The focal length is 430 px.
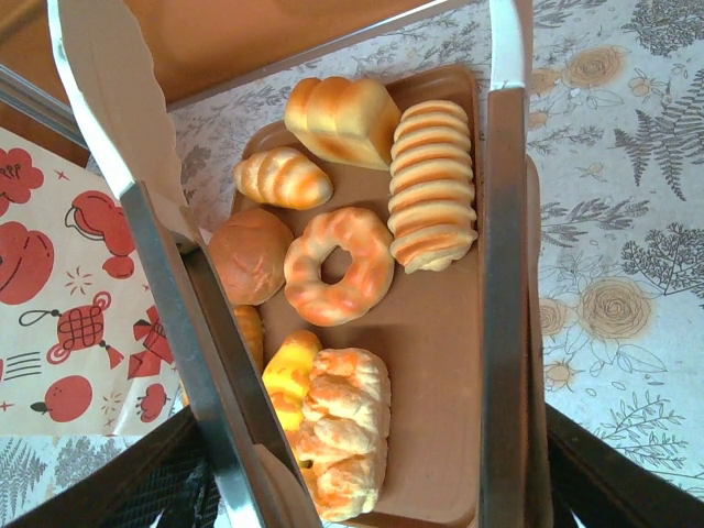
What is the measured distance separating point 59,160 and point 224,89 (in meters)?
0.326

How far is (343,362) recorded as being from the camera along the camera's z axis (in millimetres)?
300

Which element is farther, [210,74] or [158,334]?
[210,74]

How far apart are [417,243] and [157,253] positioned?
24.1 centimetres

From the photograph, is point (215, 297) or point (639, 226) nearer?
point (215, 297)

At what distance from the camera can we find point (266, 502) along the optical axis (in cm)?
7.1

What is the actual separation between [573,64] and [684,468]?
0.964 ft

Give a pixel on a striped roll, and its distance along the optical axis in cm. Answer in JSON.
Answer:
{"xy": [432, 187], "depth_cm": 31.4}

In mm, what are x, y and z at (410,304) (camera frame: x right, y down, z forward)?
(44, 28, 334)

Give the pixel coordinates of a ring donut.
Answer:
(338, 266)

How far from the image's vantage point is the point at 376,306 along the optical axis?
1.144ft

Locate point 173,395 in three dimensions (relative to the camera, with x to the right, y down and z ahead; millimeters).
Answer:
(-181, 127, 427)

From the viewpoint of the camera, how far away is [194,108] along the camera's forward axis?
2.017 feet

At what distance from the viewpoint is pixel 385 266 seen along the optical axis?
336 mm

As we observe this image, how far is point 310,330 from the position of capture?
14.57 inches

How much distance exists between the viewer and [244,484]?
0.233 feet

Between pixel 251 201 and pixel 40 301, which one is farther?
pixel 251 201

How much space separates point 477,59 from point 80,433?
477 millimetres

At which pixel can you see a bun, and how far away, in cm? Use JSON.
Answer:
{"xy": [251, 255], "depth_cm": 38.1}

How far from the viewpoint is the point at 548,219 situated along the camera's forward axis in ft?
1.008
